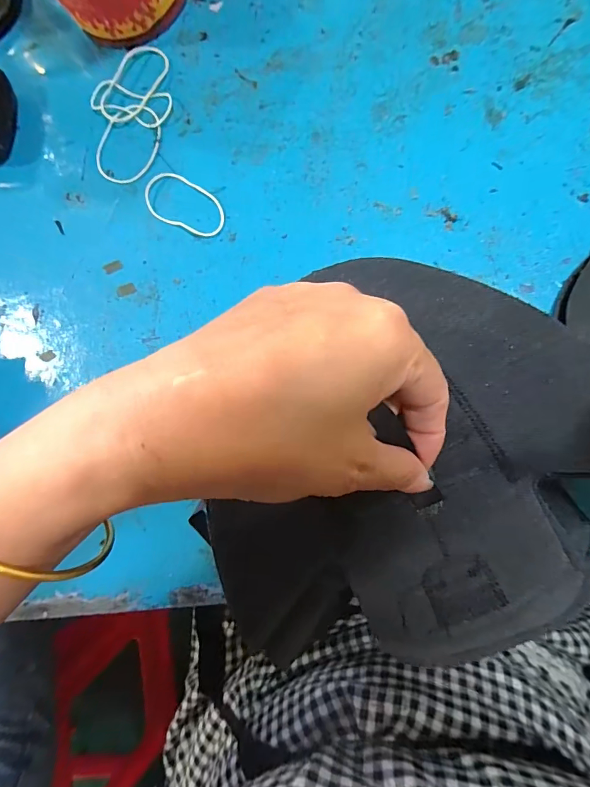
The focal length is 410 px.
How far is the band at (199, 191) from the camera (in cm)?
29.8
